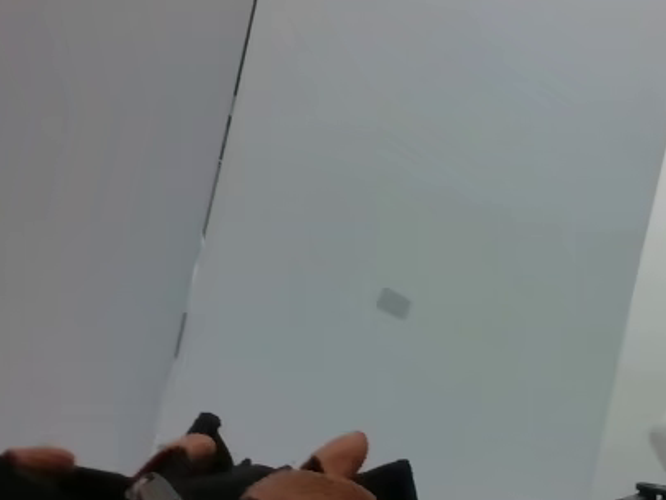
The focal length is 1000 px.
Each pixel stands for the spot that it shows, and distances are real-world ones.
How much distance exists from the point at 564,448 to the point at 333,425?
20.9 cm

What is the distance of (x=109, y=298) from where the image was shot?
0.853 m

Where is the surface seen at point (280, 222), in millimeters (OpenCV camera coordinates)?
(-50, -26, 949)

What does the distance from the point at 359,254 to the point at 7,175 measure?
33.3 centimetres

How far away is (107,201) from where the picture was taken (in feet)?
2.699

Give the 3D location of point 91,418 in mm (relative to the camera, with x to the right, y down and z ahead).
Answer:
(-207, 145, 861)

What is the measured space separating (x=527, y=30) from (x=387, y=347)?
309 mm

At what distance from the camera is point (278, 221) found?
3.115ft

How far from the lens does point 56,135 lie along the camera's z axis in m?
0.746

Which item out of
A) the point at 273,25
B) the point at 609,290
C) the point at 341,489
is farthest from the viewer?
the point at 273,25

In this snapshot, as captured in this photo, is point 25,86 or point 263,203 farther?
point 263,203

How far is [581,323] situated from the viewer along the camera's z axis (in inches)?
33.75

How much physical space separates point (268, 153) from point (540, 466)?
383 millimetres

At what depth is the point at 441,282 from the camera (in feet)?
2.938

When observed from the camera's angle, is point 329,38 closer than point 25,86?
No

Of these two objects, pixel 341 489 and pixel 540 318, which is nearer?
pixel 341 489

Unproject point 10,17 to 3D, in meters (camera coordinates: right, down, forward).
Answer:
(-0.211, -0.152, 0.682)

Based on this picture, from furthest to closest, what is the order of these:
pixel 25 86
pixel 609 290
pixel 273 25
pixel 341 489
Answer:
pixel 273 25, pixel 609 290, pixel 25 86, pixel 341 489

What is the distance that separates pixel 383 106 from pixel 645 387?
0.825 meters

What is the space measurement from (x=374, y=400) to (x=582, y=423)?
18.6 centimetres

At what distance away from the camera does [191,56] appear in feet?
2.944

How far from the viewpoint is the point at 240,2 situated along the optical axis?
0.958 meters

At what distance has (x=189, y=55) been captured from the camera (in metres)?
0.894
